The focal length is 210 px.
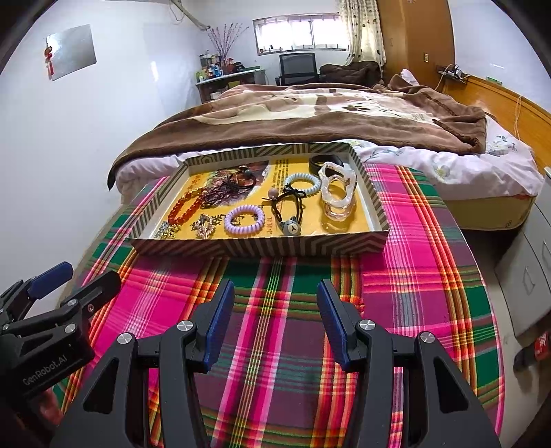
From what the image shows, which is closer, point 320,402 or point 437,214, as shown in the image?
point 320,402

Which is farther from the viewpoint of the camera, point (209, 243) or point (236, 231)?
point (236, 231)

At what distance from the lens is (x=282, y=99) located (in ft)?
2.98

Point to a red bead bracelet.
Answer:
(184, 206)

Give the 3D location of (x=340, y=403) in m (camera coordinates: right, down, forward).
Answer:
(0.051, 0.132, 0.117)

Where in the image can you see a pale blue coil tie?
[302, 184]

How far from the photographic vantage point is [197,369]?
0.06 metres

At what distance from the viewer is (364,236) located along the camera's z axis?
0.20 m

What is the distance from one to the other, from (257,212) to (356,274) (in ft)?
0.48

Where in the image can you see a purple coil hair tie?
(244, 219)

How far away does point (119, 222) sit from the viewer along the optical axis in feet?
1.11

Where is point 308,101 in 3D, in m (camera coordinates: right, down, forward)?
(0.181, -0.672, 0.944)

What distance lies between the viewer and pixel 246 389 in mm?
136

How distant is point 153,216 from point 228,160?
0.600 ft

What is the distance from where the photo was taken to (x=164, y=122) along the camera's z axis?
80.7cm

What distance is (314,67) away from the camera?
75.07 inches

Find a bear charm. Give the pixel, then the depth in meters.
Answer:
[289, 225], 0.240 meters

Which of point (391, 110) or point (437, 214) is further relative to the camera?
point (391, 110)

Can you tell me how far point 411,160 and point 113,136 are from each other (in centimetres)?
170.9

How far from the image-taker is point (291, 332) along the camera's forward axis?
6.67 inches

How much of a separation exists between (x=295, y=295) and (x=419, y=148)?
648 millimetres

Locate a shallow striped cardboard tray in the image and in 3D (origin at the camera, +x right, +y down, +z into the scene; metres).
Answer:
(261, 246), at (-0.012, 0.016, 0.216)
